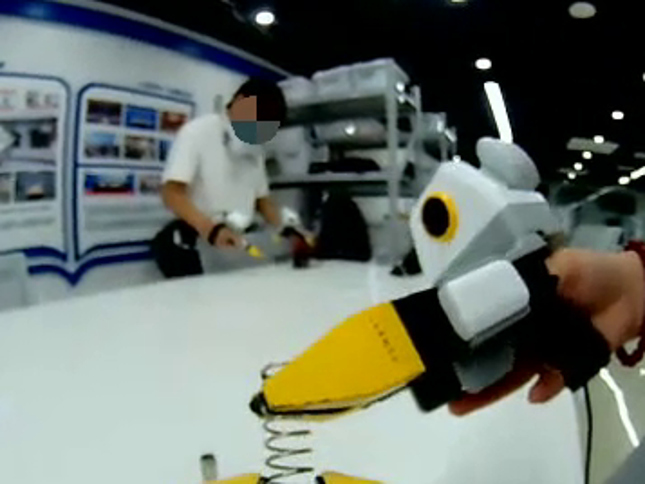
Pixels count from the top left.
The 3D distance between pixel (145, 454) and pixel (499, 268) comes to 0.339 m.
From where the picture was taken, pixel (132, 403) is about 0.388 m away.
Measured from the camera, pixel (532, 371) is 0.180 m away.
